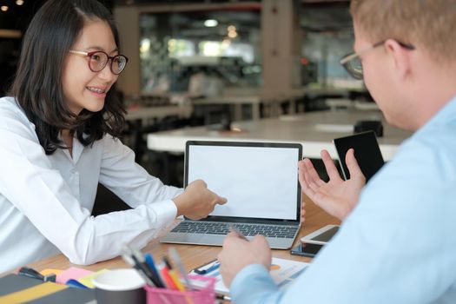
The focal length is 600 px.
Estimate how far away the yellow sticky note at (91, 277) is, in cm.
131.1
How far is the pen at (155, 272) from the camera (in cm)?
92.9
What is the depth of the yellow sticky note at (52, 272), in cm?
141.8
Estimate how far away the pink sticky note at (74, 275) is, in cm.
137.4
